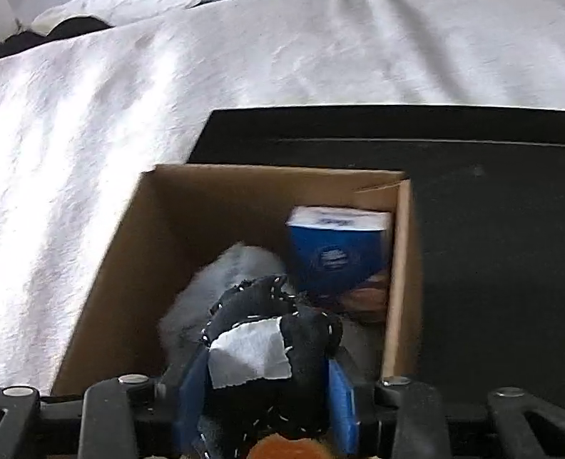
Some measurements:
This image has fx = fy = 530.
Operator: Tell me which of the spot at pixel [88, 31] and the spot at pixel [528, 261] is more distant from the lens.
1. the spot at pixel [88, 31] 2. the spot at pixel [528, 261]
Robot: 1. the spot at pixel [88, 31]
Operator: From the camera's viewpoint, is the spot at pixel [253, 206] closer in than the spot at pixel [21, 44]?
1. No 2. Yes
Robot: 2. Yes
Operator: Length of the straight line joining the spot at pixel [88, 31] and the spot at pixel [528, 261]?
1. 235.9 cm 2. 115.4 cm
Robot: 2. 115.4 cm
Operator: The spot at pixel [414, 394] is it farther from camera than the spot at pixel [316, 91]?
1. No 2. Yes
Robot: 1. No
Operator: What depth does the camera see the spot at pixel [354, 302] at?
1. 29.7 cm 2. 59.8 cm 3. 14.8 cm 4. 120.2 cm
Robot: 1. 29.7 cm
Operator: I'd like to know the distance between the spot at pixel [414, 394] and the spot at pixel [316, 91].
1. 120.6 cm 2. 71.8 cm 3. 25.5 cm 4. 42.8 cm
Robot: 4. 42.8 cm
